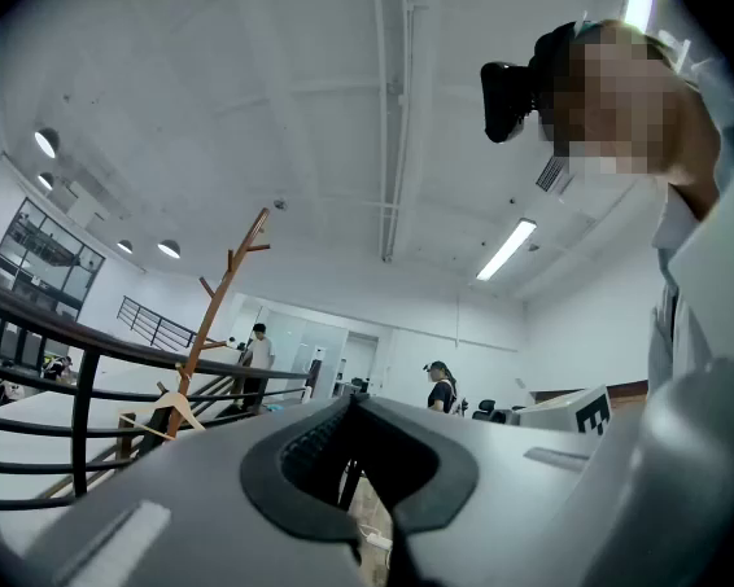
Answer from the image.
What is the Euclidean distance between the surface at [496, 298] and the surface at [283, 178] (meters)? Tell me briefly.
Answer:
The real-world distance between the surface at [496, 298] and the surface at [283, 178] is approximately 4.292 m.
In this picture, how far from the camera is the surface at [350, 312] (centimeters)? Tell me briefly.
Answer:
From where the picture was taken, the surface at [350, 312] is about 344.7 cm away.
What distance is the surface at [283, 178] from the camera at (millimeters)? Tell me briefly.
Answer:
Seen from the camera, the surface at [283, 178] lies at a depth of 2633 mm.
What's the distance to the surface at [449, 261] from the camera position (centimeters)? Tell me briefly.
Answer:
The distance from the camera to the surface at [449, 261] is 347.2 cm.
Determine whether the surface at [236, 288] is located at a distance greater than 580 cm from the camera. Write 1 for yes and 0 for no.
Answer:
0
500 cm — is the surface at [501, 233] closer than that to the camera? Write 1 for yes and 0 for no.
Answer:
1
